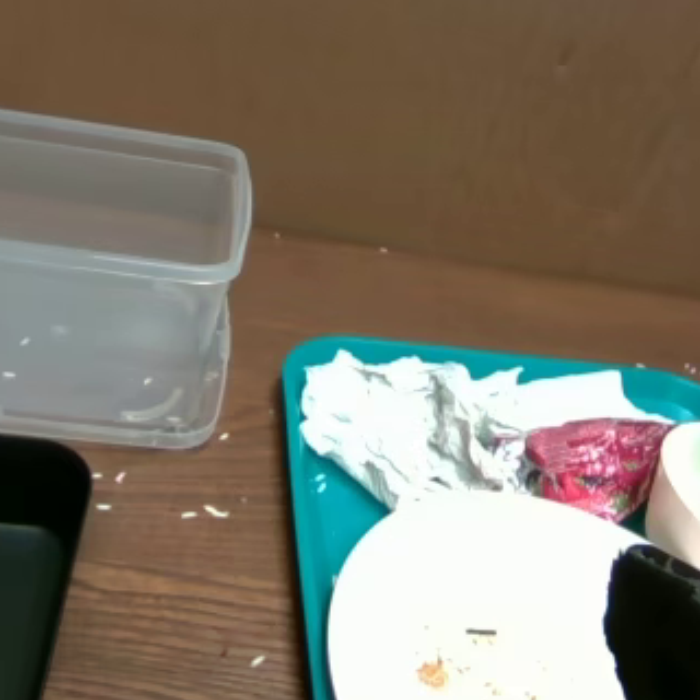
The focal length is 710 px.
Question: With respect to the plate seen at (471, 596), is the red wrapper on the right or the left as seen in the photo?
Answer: Right

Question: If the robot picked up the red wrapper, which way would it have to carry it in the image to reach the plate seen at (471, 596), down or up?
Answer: Down

